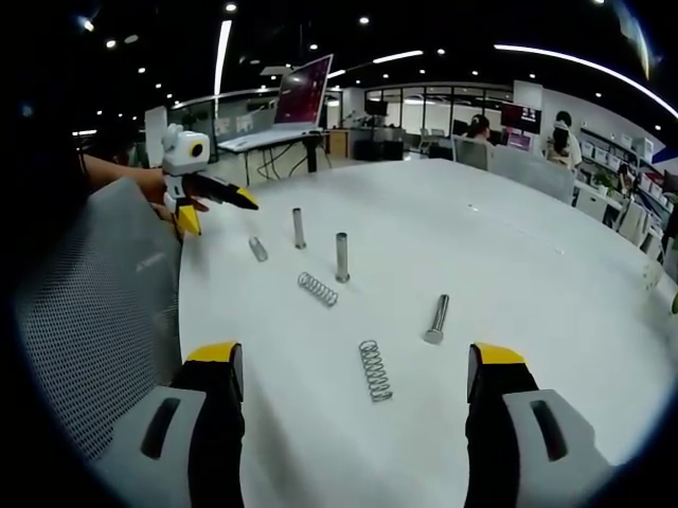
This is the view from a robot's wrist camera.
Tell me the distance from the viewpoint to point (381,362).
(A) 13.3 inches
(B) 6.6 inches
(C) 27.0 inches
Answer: (B)
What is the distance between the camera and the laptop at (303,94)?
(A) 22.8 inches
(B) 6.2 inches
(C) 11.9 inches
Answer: (A)
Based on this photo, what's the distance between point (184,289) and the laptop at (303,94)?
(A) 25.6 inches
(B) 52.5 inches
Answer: (A)
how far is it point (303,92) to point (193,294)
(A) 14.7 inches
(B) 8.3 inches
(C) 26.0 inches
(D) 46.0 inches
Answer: (C)
